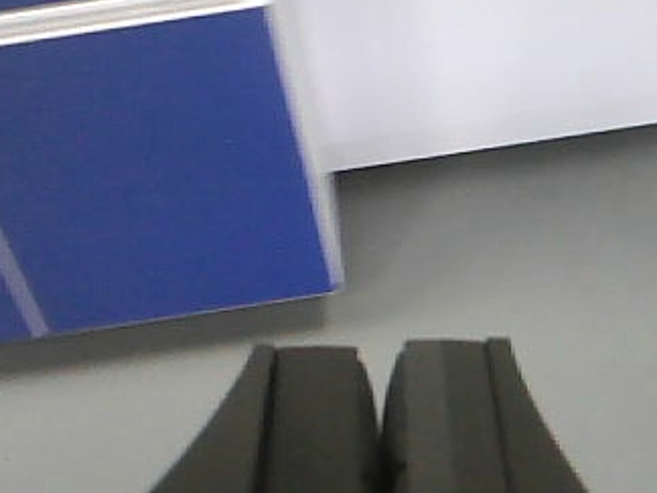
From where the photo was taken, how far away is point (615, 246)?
138.6cm

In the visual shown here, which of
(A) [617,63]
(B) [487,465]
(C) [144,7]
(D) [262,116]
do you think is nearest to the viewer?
(B) [487,465]

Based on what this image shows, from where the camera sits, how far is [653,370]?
1.206 metres

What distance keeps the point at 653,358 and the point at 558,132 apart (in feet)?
1.503

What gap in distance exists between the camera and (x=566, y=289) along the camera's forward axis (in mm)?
1339

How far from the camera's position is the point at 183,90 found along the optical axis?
3.582ft

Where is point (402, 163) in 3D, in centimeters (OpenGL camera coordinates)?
(12.1, 13.5, -161.5)

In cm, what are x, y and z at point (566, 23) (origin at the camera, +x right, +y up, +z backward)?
(34.8, 32.5, -142.4)

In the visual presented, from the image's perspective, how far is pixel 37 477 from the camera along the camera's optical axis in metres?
1.251

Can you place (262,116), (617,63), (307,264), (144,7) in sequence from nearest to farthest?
(144,7) → (262,116) → (307,264) → (617,63)

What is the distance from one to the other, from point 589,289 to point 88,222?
0.652 meters

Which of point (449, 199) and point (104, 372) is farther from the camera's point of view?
point (449, 199)

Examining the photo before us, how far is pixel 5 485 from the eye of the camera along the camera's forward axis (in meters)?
1.252

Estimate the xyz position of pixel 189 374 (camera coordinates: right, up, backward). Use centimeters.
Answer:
(-18.0, -16.5, -133.5)

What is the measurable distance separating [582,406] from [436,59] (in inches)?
21.84

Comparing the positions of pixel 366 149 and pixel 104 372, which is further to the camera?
pixel 366 149

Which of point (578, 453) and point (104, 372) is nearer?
point (578, 453)

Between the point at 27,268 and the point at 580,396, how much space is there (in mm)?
686

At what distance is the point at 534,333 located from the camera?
1288 millimetres

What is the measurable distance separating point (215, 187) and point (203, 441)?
1.093 m

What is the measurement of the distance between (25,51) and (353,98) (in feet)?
1.862

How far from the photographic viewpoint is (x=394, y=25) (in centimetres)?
141.8

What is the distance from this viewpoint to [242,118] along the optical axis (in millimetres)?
1118
